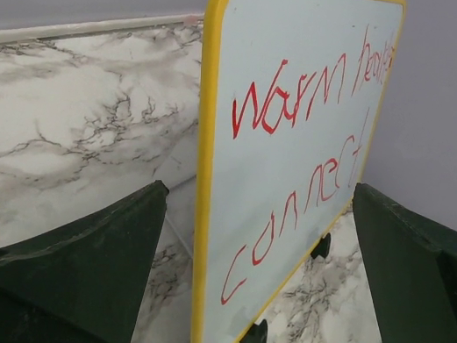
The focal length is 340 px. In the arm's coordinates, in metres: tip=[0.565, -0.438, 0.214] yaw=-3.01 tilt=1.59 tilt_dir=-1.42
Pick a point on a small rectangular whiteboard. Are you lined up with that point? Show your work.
Small rectangular whiteboard: pixel (299, 48)
Spot straight below the gripper: (100, 295)
Error right in the image: about 0.012 m
Error up in the image: about 0.100 m
Image right, in the arm's axes = (cos(yaw), sin(yaw)) = (cos(-3.01), sin(-3.01)) = (-0.991, -0.131)
Image up, in the arm's axes = (-sin(yaw), cos(yaw)) = (0.131, -0.991)
Move = error right * image right + error up * image up = 0.012 * (-0.991, -0.131) + 0.100 * (0.131, -0.991) = (0.001, -0.101) m
New position = tip + move = (0.565, -0.438) + (0.001, -0.101) = (0.566, -0.539) m
Length of the move = sqrt(0.001^2 + (-0.101)^2) = 0.101 m
Lined up (within 0.02 m)? 0.101 >= 0.02, so no
